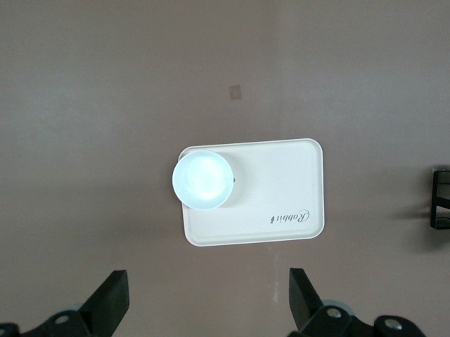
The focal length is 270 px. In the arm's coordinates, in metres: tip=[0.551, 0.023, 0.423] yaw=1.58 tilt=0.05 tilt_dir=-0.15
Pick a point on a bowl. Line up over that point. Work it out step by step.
Bowl: pixel (202, 178)
Where the gripper would land: (223, 176)
Error right in the image ≈ -0.045 m
Error up in the image ≈ -0.006 m
Image right, in the arm's axes = (cos(yaw), sin(yaw)) = (cos(1.58), sin(1.58)) = (-0.009, 1.000)
Image up, in the arm's axes = (-sin(yaw), cos(yaw)) = (-1.000, -0.009)
Move = error right × image right + error up × image up = -0.045 × (-0.009, 1.000) + (-0.006) × (-1.000, -0.009) = (0.006, -0.045) m
New position = tip + move = (0.551, 0.023) + (0.006, -0.045) = (0.557, -0.022) m
Length of the move = √(0.006² + (-0.045)²) = 0.045 m
Lined up already (within 0.02 m)? 0.045 ≥ 0.02, so no
